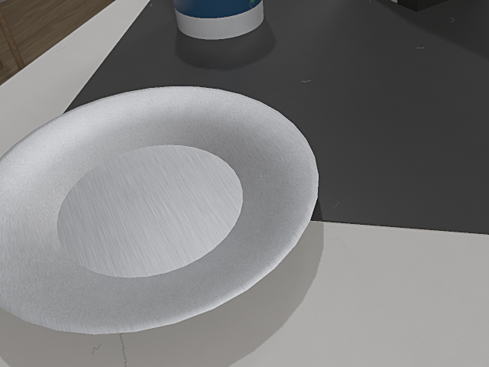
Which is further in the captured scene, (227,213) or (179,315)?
(227,213)

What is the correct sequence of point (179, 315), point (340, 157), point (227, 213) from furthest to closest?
point (340, 157)
point (227, 213)
point (179, 315)

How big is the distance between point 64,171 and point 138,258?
0.067 metres

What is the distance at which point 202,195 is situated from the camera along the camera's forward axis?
0.719 ft

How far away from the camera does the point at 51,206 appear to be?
21.8cm

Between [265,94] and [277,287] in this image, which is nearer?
[277,287]

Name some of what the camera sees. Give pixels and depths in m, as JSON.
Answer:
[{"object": "plate", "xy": [149, 208], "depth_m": 0.216}]

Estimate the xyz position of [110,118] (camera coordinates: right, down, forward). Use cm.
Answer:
(-6.9, -3.3, 25.3)

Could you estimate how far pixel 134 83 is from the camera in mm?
303

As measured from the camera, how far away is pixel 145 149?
0.247 metres

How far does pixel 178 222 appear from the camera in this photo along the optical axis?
0.208 meters

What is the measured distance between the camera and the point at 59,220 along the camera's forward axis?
0.214m

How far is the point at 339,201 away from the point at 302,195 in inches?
1.07

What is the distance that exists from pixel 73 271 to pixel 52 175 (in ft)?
0.196

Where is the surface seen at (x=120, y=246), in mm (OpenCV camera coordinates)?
(-50, 26, 200)

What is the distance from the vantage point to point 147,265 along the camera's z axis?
192 millimetres

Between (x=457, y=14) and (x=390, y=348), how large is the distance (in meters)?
0.264

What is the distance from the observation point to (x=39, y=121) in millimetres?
282
